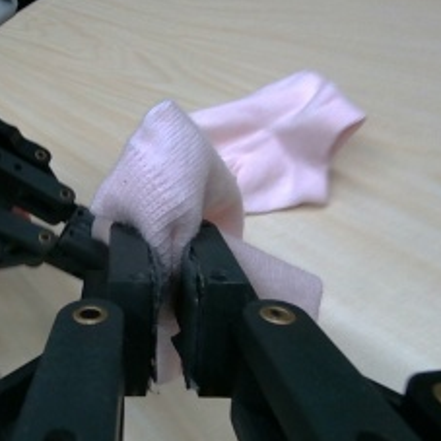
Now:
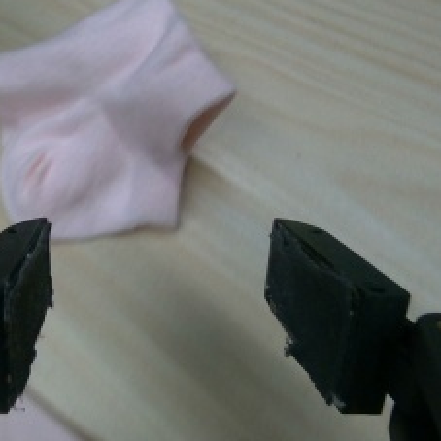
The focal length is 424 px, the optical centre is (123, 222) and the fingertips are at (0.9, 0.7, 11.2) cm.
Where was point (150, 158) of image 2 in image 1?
[306, 162]
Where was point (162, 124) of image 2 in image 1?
[317, 139]
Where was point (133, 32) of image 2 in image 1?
[297, 90]
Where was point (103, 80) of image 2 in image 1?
[276, 118]
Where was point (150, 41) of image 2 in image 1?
[309, 94]
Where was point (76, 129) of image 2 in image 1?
[255, 148]
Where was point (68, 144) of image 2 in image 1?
[250, 157]
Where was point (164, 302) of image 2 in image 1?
[321, 245]
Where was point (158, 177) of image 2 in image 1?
[312, 174]
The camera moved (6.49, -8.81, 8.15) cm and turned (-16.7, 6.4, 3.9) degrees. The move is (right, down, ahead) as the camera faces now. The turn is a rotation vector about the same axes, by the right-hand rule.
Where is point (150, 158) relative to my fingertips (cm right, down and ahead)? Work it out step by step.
Match in image 1: (306, 162)
Lens distortion: small
With the camera's turn undone = (306, 162) rotated by (16.7, -6.4, -3.9) degrees = (257, 20)
Parallax in y = 20 - 158 = -138 px
Pixels from centre = 20 - 222 = -202 px
Depth = (focal length * move down - pixels from centre * move ahead) / parallax = (424 * (-8.81) - (-202) * 8.15) / (-138) = (-3735.44 - (-1646.3)) / (-138) = -2089.14 / (-138) = 15.1 cm
Right of the camera = (x - centre x) * depth / focal length = (150 - 123) * 15.1 / 424 = 1.0 cm
Down from the camera = (y - centre y) * depth / focal length = (158 - 222) * 15.1 / 424 = -2.3 cm
Offset = (right, down, depth) - fingertips = (1.0, -2.3, 15.1) - (0.9, 0.7, 11.2) = (0.1, -3.0, 3.9) cm
Would closing now pinch that exact spot? no
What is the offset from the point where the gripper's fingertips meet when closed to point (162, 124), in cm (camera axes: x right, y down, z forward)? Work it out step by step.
Match in image 1: (317, 139)
Lens distortion: small
With the camera's turn undone = (317, 139) rotated by (16.7, -6.4, -3.9) degrees = (269, -7)
Parallax in y = -7 - 124 = -131 px
Pixels from centre = -7 - 222 = -229 px
Depth = (focal length * move down - pixels from centre * move ahead) / parallax = (424 * (-8.81) - (-229) * 8.15) / (-131) = (-3735.44 - (-1866.35)) / (-131) = -1869.09 / (-131) = 14.3 cm
Right of the camera = (x - centre x) * depth / focal length = (162 - 123) * 14.3 / 424 = 1.3 cm
Down from the camera = (y - centre y) * depth / focal length = (124 - 222) * 14.3 / 424 = -3.3 cm
Offset = (right, down, depth) - fingertips = (1.3, -3.3, 14.3) - (0.9, 0.7, 11.2) = (0.4, -4.0, 3.1) cm
Would closing now pinch that exact spot? no
